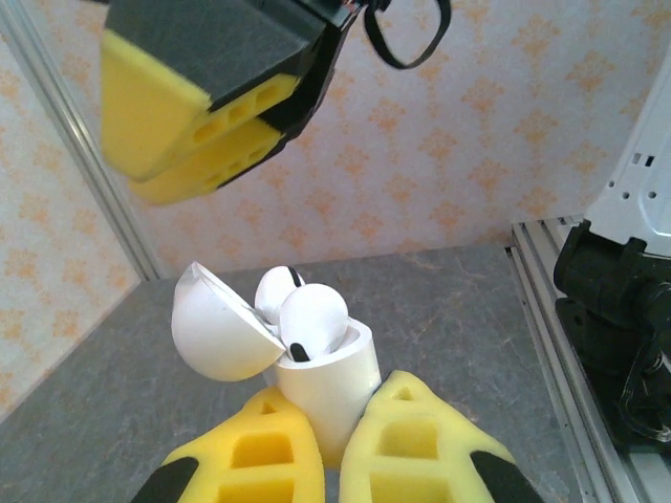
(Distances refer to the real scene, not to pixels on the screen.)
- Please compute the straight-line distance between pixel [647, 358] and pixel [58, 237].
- Just about 0.84 metres.
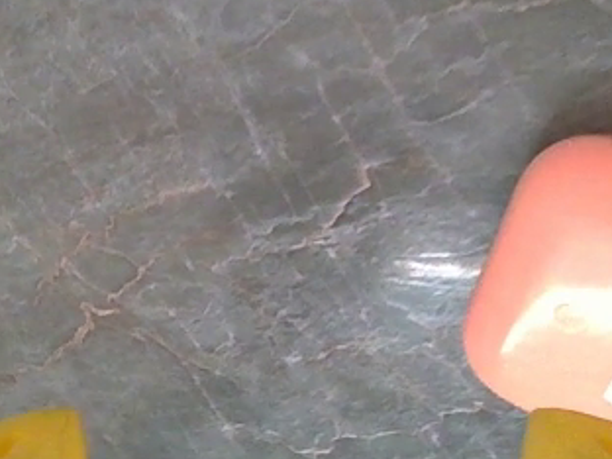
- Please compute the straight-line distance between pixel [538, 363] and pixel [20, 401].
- Just about 0.19 metres.
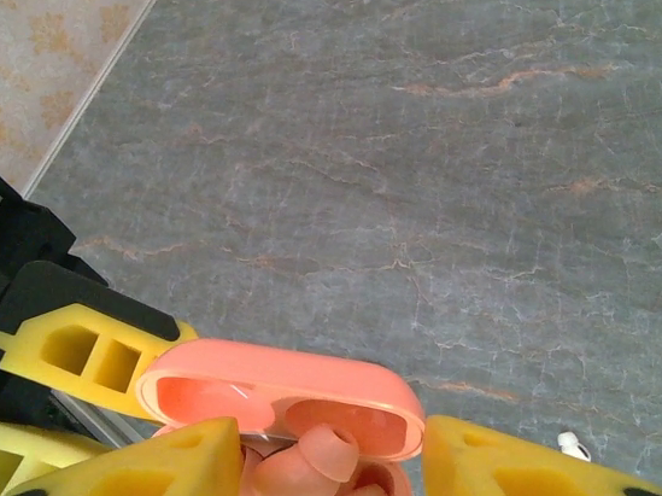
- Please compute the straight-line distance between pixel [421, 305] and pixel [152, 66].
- Just about 0.43 metres.
